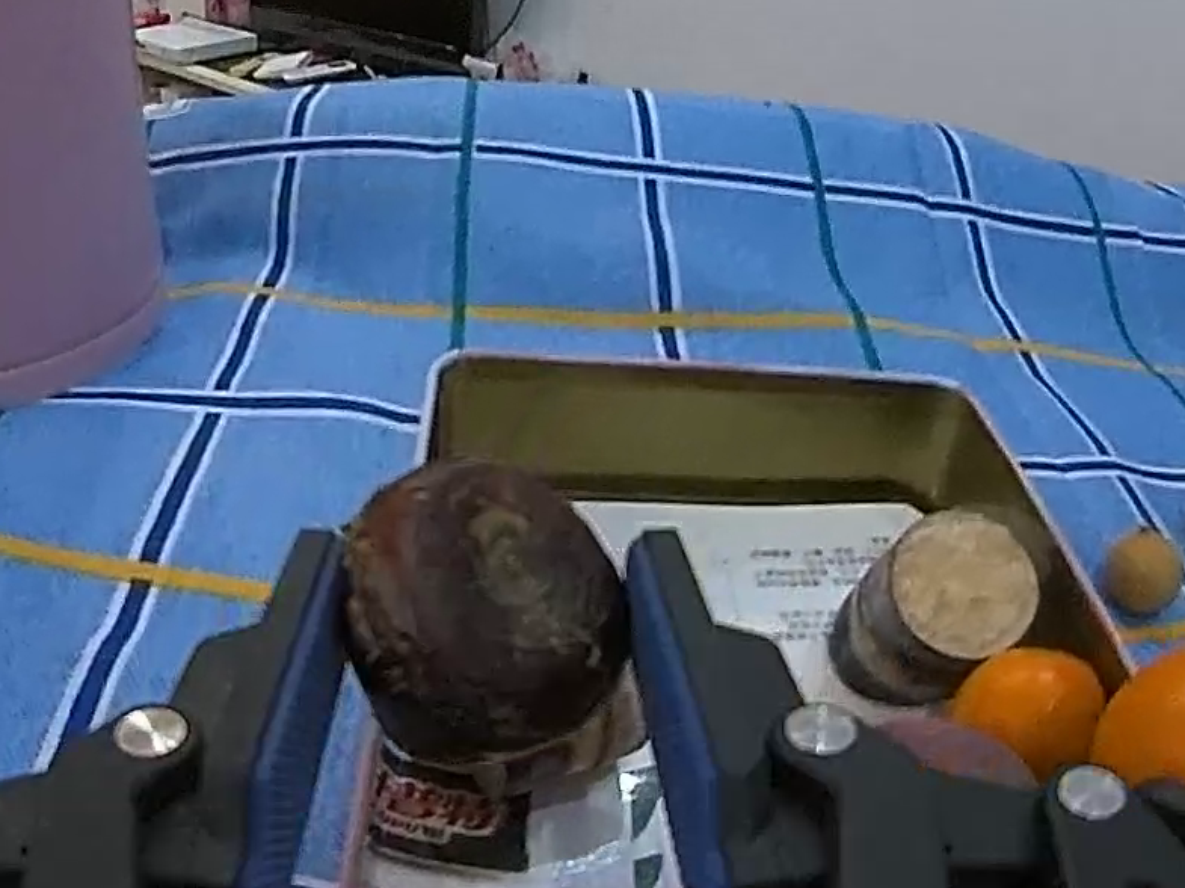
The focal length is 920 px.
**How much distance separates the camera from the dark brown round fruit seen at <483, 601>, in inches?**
Roughly 4.1in.

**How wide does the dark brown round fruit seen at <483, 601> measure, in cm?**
3.4cm wide.

